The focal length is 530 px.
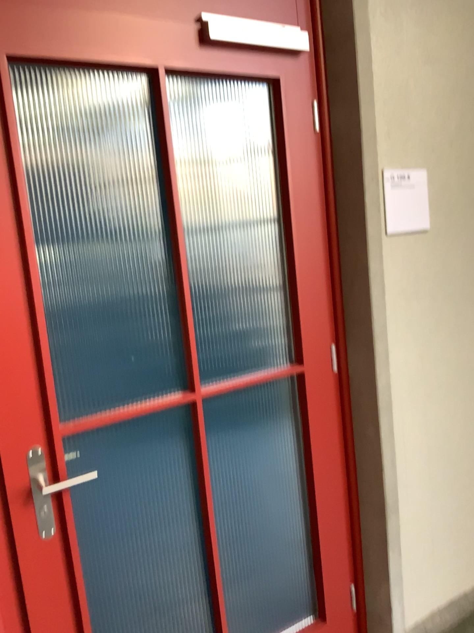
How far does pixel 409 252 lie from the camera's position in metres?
1.85

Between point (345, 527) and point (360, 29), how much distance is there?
1.63m

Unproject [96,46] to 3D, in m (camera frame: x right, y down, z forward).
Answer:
(-0.35, -0.66, 1.30)

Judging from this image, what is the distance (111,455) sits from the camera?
4.65 feet

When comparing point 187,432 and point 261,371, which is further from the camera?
point 261,371

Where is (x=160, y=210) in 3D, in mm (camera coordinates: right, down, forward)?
(-210, -282, 1435)

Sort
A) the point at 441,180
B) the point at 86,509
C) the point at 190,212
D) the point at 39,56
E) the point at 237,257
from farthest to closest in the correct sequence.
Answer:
the point at 441,180 > the point at 237,257 > the point at 190,212 > the point at 86,509 > the point at 39,56

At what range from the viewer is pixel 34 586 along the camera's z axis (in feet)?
4.27

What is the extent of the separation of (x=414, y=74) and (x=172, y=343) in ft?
4.07

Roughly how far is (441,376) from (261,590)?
99 cm

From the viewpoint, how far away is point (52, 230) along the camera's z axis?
1.30 meters

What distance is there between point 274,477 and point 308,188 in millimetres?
932

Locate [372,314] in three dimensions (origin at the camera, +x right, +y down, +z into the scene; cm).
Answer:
(44, 0, 174)

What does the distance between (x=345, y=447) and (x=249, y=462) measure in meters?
0.42

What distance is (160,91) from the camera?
140cm

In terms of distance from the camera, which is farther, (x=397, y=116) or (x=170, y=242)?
(x=397, y=116)

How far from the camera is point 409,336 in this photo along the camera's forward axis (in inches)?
73.8

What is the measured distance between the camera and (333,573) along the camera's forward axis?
183 centimetres

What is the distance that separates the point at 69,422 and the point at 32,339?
23cm

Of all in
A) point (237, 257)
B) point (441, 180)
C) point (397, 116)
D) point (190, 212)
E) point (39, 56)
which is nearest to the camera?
point (39, 56)

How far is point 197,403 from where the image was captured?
4.91 ft

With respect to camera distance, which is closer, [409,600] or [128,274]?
[128,274]

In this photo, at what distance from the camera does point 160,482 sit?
1499mm
